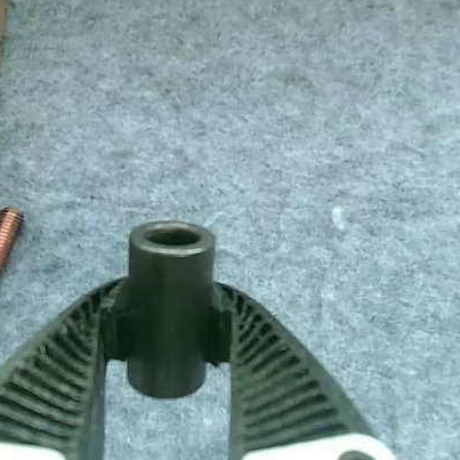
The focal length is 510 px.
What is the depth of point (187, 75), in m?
0.23
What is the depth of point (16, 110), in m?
0.22
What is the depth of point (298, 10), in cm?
23.5
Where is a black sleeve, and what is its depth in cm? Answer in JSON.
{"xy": [169, 304], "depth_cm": 10.7}
